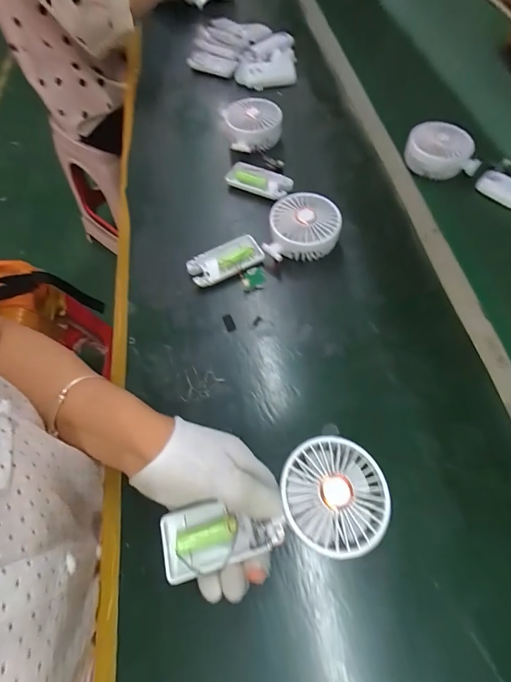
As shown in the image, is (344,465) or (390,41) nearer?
(344,465)

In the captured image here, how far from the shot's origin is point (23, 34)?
658 mm

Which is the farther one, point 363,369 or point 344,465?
point 363,369

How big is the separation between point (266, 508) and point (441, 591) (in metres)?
0.16

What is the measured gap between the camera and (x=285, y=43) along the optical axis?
2.152ft

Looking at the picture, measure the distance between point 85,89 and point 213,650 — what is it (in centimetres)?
100.3

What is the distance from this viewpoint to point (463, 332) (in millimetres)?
364

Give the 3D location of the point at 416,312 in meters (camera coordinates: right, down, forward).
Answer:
(0.185, -0.034, 0.385)

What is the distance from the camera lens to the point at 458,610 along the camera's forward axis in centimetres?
28.3

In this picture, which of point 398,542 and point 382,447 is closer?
point 398,542

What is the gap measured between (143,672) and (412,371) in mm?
354

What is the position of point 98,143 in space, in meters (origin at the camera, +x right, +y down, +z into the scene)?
(-0.408, -0.518, 0.864)

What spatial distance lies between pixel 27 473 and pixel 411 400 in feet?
1.10

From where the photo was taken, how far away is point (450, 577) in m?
0.29

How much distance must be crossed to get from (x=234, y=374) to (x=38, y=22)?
0.79 metres

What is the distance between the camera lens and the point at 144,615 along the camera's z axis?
0.967 feet

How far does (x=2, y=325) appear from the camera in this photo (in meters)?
0.33

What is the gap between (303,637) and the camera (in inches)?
11.14

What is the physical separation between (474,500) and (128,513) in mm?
313

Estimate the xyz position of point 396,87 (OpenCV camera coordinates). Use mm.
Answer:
(493, -886, 1133)

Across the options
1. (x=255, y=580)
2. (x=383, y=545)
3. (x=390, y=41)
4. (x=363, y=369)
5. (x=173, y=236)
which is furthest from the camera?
(x=390, y=41)

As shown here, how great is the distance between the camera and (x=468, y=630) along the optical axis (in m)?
0.28

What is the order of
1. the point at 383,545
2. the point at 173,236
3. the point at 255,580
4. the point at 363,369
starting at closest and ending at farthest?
the point at 255,580 < the point at 383,545 < the point at 363,369 < the point at 173,236
